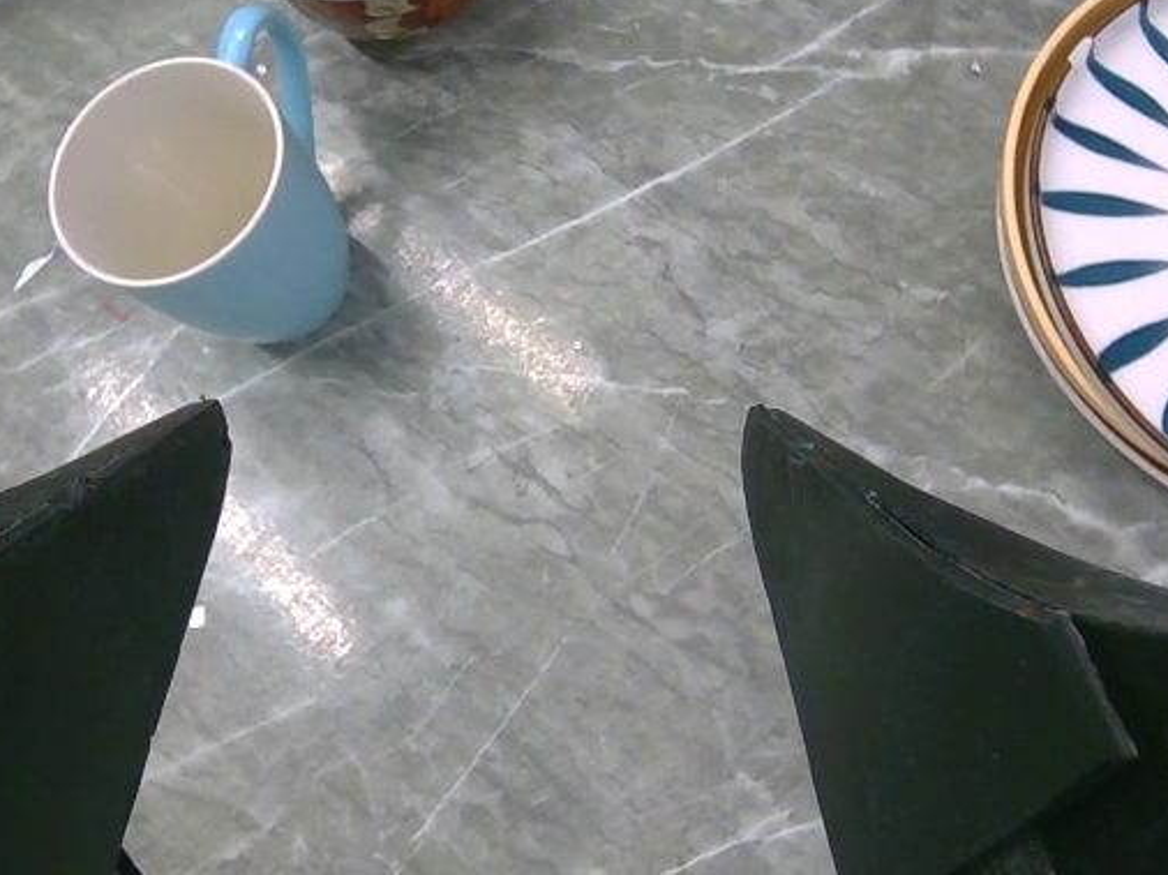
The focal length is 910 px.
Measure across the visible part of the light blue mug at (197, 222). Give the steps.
Actual size ≈ 9.5 cm
Endpoints: (160, 62), (224, 334)
Size in pixels = sqrt((224 - 160)^2 + (334 - 62)^2) = 279 px
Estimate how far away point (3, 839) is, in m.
0.09
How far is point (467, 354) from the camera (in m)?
0.37
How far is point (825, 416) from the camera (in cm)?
33.9
